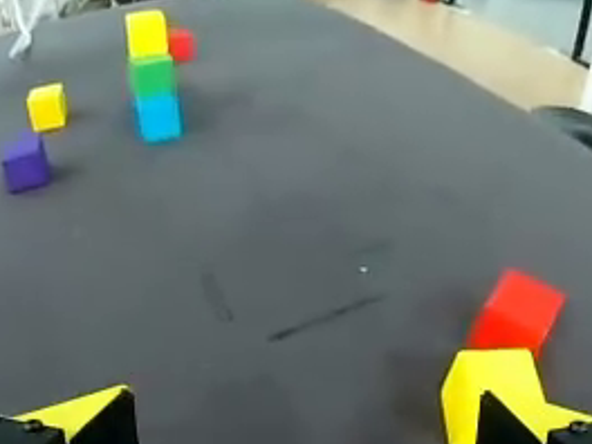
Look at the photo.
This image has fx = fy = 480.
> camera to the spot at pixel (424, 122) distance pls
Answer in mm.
386 millimetres
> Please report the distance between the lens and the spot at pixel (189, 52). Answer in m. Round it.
0.51 metres
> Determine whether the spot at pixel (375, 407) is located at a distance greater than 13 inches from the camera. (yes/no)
no
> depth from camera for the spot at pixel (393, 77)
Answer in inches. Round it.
18 inches
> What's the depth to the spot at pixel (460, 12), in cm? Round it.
402 centimetres
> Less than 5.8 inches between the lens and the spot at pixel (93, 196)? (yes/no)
no
